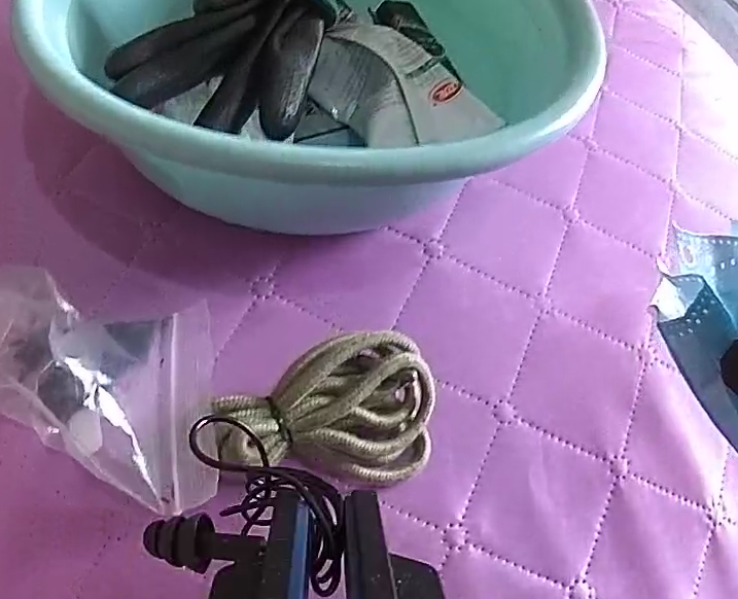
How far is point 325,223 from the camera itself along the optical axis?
10.57 inches

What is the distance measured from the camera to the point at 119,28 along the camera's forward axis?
29.9cm

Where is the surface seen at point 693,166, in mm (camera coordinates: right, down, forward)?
(209, -88, 364)

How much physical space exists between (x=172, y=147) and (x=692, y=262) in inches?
6.52

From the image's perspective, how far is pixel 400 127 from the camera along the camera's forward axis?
293mm

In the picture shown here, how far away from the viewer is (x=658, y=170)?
0.356 metres

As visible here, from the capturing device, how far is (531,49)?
0.300 metres

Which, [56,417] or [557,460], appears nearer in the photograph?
[56,417]

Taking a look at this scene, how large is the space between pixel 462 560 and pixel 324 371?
9.5 centimetres

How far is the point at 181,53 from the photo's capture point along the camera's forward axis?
0.246m

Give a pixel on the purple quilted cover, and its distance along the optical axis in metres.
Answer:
(536, 408), 0.271 metres

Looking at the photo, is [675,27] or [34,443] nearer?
[34,443]

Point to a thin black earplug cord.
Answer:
(268, 509)

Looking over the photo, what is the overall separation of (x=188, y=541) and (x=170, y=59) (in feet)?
0.649

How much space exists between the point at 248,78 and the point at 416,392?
149 millimetres

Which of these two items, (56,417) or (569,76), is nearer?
(56,417)

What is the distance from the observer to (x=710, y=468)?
0.268 m

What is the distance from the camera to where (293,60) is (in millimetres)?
264

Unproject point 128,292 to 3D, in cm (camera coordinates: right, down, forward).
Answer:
(-10.5, -0.4, 26.4)
